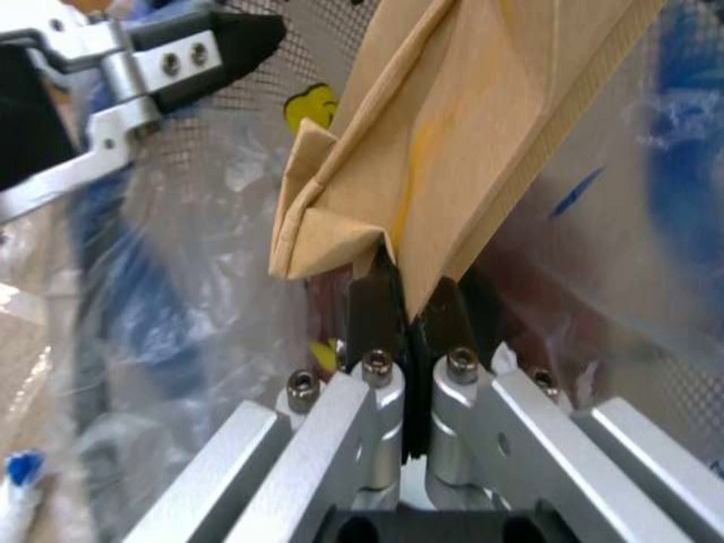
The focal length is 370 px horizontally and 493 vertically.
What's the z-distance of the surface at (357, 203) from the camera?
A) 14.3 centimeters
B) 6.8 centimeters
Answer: A
